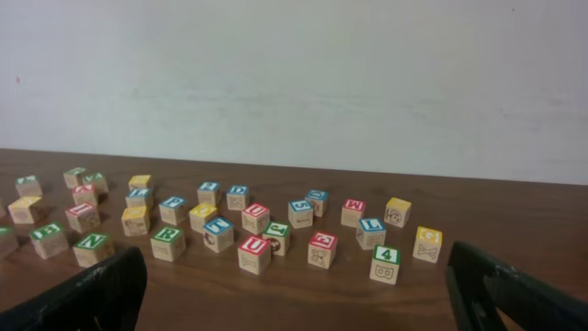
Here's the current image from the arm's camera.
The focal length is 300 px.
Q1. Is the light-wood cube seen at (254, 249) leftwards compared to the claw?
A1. Yes.

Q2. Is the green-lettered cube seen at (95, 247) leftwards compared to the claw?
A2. Yes.

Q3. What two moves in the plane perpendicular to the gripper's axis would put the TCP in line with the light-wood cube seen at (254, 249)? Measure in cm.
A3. left 4.6, then down 17.0

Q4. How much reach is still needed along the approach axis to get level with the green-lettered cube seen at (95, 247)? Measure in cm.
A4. 20.8

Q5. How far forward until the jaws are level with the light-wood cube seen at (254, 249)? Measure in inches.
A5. 8.3

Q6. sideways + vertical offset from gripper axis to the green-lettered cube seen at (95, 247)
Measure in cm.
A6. left 23.7, then down 16.8

